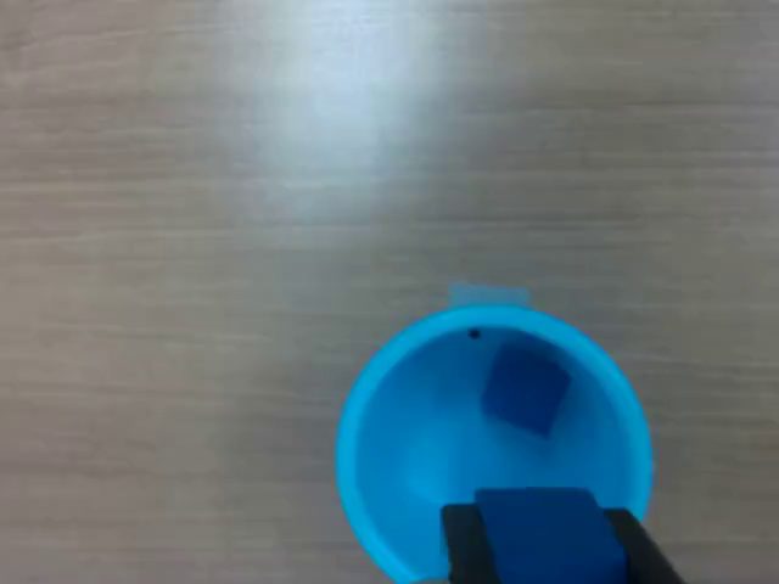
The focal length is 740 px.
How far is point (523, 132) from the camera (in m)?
0.30
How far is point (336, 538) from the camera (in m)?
0.32
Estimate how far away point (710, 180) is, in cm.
30.1
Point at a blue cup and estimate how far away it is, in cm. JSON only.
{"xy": [420, 444], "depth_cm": 30.6}
